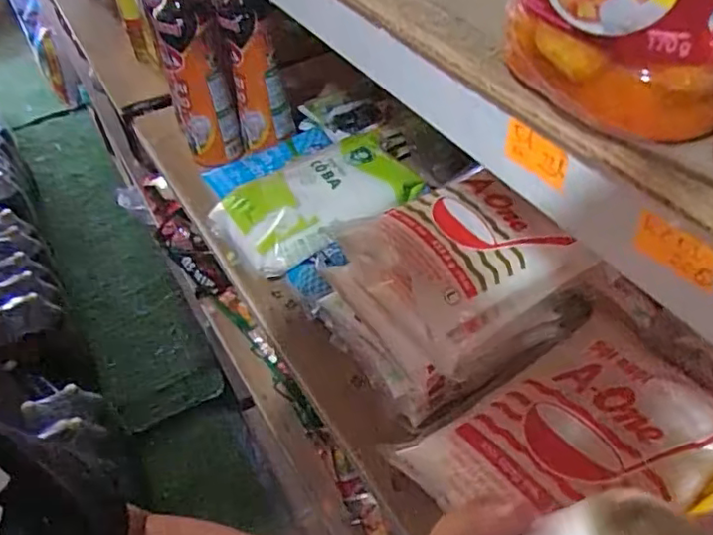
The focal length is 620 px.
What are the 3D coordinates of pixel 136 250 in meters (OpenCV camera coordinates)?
(-0.695, -0.055, 1.947)

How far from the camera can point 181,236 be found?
122.7 cm

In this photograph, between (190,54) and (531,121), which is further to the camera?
(190,54)

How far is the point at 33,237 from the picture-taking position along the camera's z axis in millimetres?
1790

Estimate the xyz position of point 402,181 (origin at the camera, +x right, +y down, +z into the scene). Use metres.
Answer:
(0.051, -0.096, 0.692)

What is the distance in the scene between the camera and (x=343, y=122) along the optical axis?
0.808 m

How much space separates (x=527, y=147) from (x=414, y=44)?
0.163 ft

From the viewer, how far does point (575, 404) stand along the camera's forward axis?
1.549ft

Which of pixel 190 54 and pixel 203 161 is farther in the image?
pixel 203 161

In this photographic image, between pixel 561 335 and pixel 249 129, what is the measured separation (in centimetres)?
48.5

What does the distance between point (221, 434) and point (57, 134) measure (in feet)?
5.226

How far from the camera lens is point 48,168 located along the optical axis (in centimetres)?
243.2

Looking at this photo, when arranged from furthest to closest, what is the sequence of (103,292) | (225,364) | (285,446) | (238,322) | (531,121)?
(103,292)
(225,364)
(285,446)
(238,322)
(531,121)

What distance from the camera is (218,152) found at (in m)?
0.818

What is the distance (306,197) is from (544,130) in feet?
1.742

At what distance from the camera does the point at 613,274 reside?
0.508 meters

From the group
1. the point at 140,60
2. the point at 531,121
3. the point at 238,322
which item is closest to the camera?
the point at 531,121

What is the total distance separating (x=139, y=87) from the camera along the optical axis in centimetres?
110.2

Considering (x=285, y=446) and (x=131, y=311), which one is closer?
(x=285, y=446)

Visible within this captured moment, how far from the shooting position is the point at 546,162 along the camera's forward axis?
0.544ft

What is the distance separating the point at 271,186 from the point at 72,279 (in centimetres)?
129.2

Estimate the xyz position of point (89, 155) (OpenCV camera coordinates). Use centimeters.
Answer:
(-103.9, -43.4, 239.0)

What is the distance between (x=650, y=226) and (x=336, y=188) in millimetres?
537
